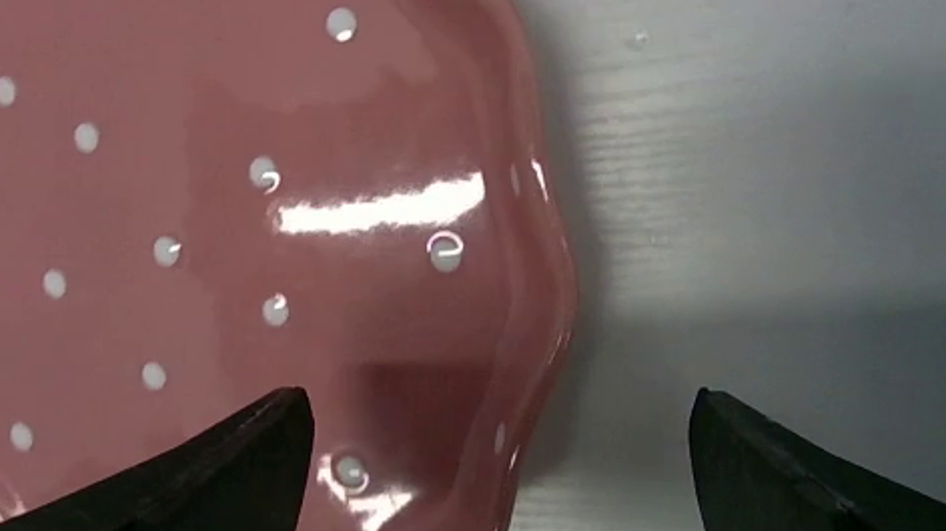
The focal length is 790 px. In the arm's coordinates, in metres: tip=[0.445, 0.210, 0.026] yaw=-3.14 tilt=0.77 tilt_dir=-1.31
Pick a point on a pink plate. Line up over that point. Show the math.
Pink plate: at (203, 151)
Where the gripper would land: (500, 403)
Error right in the image ≈ -0.070 m
Error up in the image ≈ 0.050 m
Image right, in the arm's axes = (cos(yaw), sin(yaw)) = (cos(-3.14), sin(-3.14)) = (-1.000, -0.002)
Image up, in the arm's axes = (-sin(yaw), cos(yaw)) = (0.002, -1.000)
Move = error right × image right + error up × image up = -0.070 × (-1.000, -0.002) + 0.050 × (0.002, -1.000) = (0.070, -0.050) m
New position = tip + move = (0.445, 0.210) + (0.070, -0.050) = (0.515, 0.160) m
Distance to move = √(0.070² + (-0.050)²) = 0.086 m
Lined up already (within 0.02 m)? 0.086 ≥ 0.02, so no
